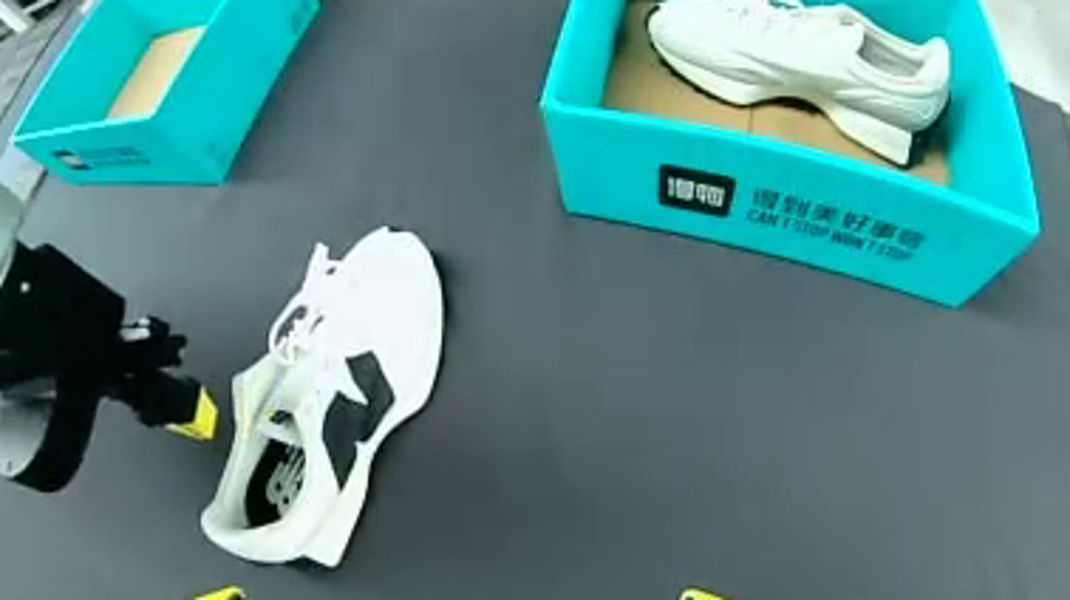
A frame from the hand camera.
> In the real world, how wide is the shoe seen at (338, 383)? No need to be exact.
0.12m
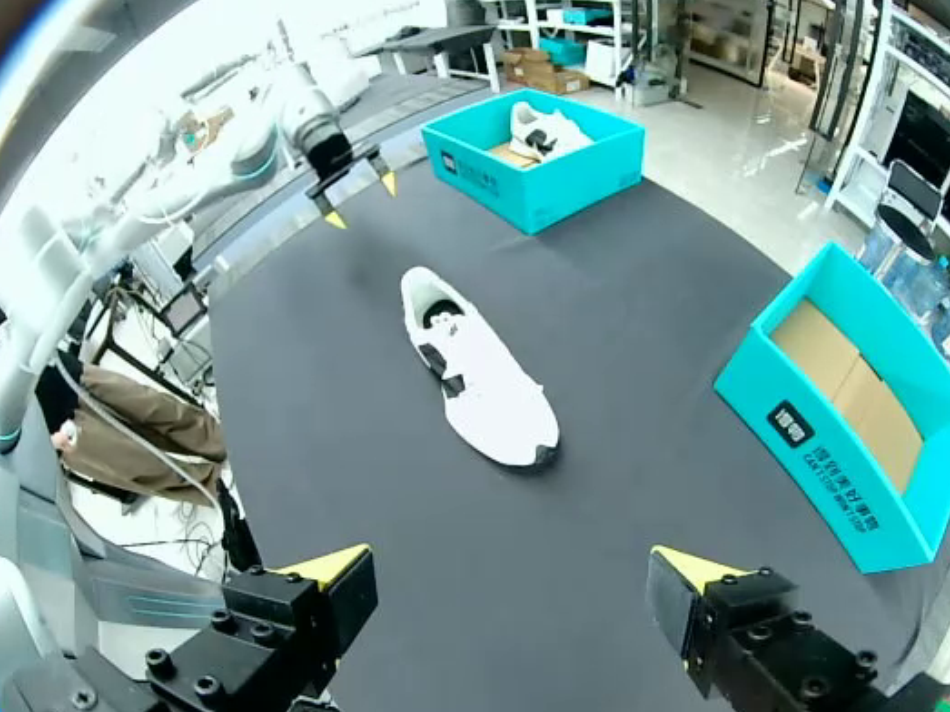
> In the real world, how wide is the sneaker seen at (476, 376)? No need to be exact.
0.10m
